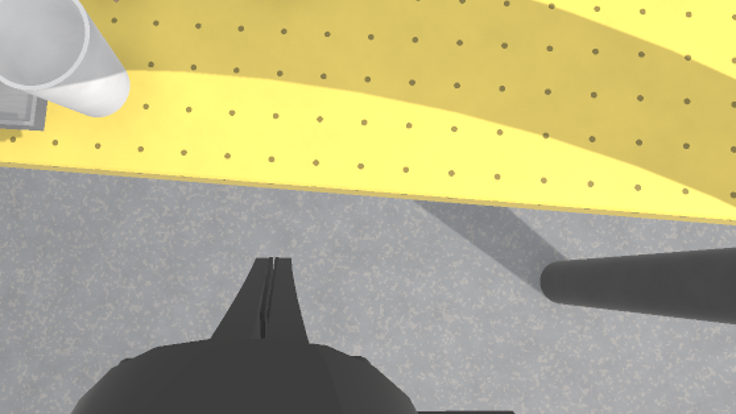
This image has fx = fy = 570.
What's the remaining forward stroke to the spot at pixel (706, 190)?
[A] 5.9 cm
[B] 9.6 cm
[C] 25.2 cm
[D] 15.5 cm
C
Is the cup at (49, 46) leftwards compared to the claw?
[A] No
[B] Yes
B
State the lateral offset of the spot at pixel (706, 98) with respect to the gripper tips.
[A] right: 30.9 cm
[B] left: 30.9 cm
A
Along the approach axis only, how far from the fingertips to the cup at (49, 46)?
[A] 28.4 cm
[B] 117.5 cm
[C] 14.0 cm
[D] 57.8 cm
A
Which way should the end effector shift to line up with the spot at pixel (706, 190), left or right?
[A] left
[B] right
B
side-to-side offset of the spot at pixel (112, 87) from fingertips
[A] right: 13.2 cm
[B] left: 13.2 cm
B
